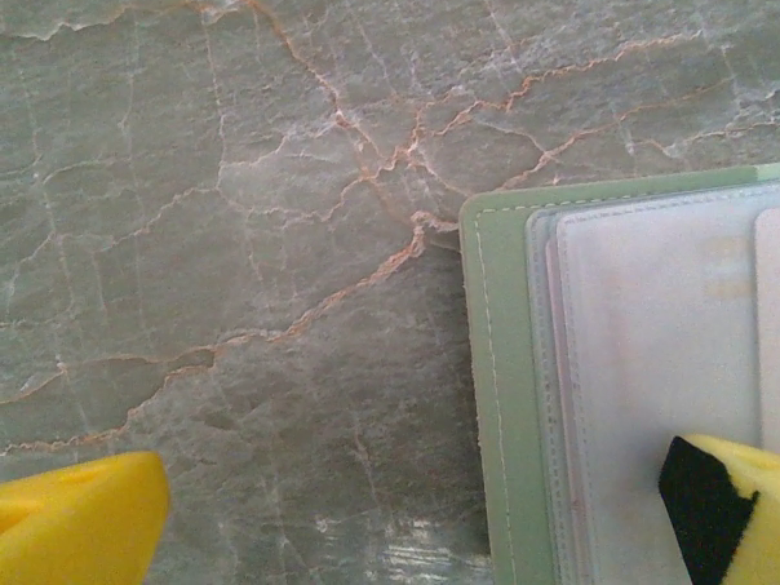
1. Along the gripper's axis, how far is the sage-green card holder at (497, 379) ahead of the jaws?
1.7 cm
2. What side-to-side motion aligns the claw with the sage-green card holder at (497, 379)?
right 1.7 cm
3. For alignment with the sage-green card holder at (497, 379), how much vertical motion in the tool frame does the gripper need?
up 0.7 cm
